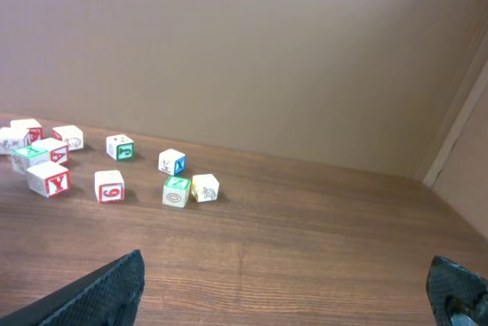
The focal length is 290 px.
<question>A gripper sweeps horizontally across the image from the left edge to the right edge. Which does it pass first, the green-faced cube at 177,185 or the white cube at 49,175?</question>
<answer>the white cube</answer>
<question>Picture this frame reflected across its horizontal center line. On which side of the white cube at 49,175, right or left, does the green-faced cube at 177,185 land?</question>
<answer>right</answer>
